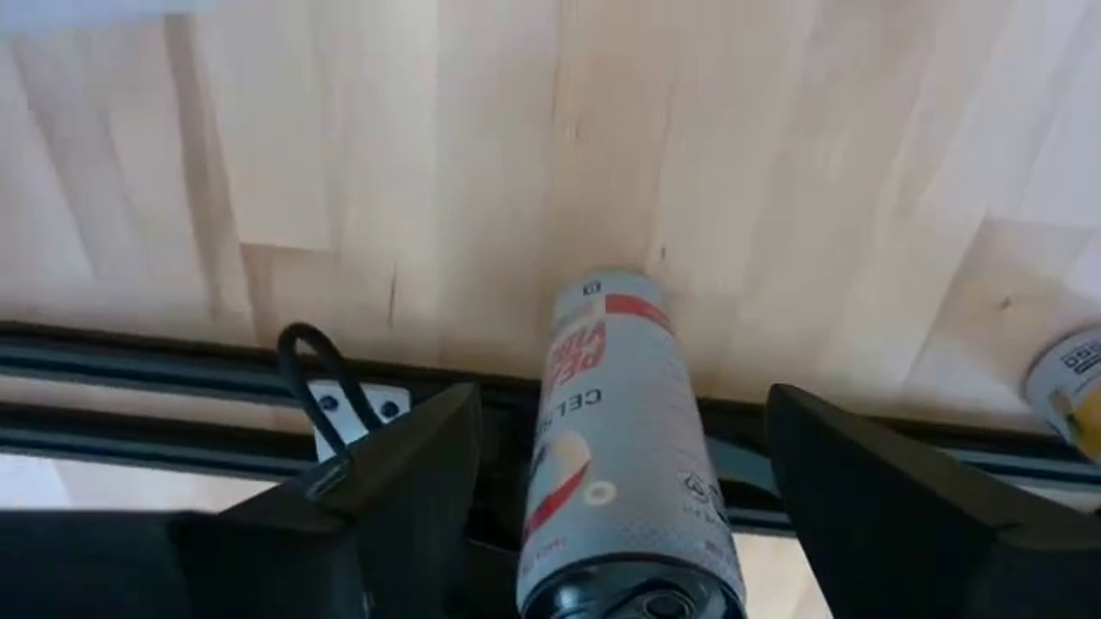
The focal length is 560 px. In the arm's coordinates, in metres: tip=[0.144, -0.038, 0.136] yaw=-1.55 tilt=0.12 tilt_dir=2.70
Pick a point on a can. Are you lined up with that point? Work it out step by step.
Can: pixel (1064, 375)
Spot straight below the gripper: (598, 210)
Offset right in the image ≈ 0.219 m
Offset up in the image ≈ -0.073 m
Image right, in the arm's axes = (cos(yaw), sin(yaw)) = (cos(-1.55), sin(-1.55)) = (0.021, -1.000)
Image up, in the arm's axes = (-sin(yaw), cos(yaw)) = (1.000, 0.021)
Move = offset right × image right + offset up × image up = 0.219 × (0.021, -1.000) + (-0.073) × (1.000, 0.021) = (-0.068, -0.221) m
Goal = tip + move = (0.144, -0.038) + (-0.068, -0.221) = (0.076, -0.259) m
Distance to move = √((-0.068)² + (-0.221)²) = 0.231 m
Lined up (within 0.02 m)? 0.231 ≥ 0.02, so no
